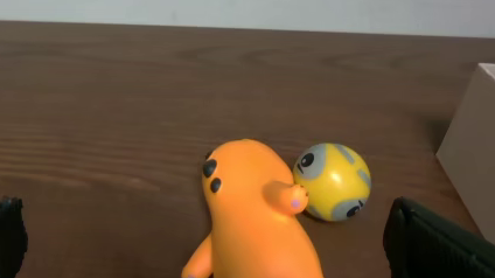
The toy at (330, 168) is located 212 mm from the end effector's fingertips.
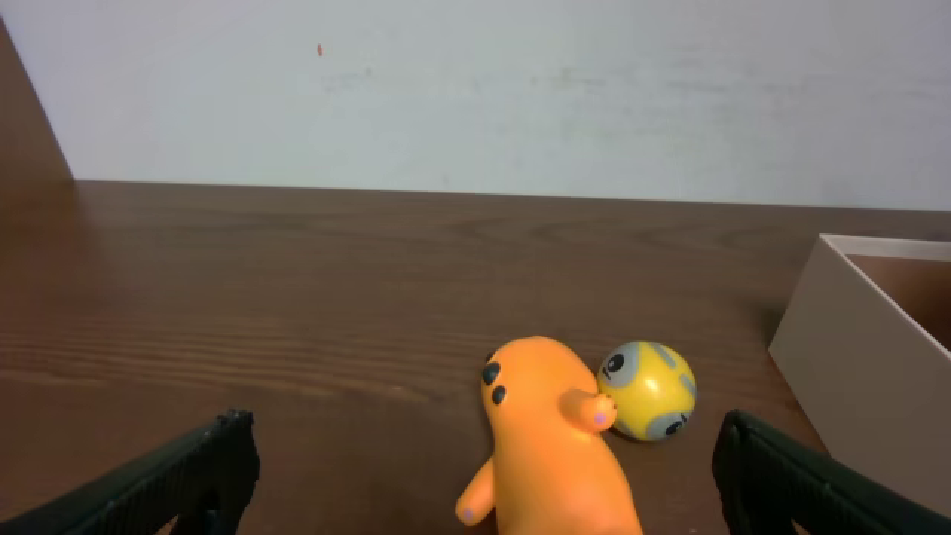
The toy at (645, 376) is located 212 mm from the end effector's fingertips.
